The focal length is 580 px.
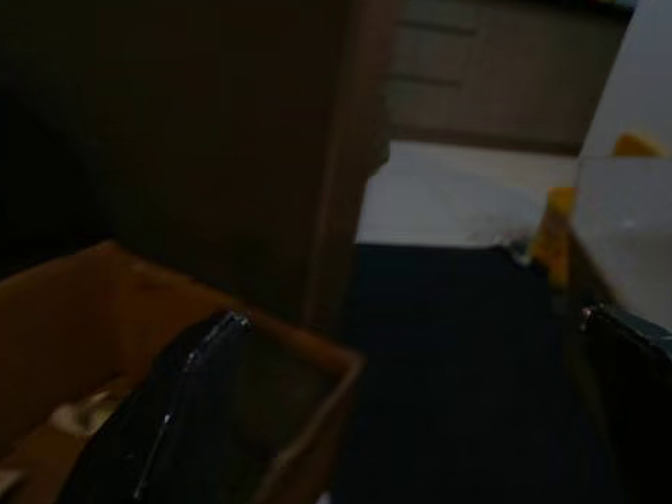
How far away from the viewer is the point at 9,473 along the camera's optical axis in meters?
0.56

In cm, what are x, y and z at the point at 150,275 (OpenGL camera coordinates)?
(-19.5, -2.4, -61.9)

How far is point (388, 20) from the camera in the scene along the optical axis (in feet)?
2.25

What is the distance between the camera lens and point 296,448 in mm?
419

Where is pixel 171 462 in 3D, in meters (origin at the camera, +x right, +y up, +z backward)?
(-0.021, -0.027, -0.075)

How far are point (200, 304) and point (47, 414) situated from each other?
0.701 ft

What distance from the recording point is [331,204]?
2.616 ft

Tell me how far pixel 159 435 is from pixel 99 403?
2.098 feet

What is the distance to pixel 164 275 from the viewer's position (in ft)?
2.01

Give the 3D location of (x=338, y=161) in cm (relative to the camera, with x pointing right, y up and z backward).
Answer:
(0.5, 12.2, -76.8)

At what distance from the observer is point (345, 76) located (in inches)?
28.03

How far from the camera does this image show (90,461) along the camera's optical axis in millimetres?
73

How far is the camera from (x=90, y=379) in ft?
2.21

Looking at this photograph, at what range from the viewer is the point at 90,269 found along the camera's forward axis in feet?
2.05
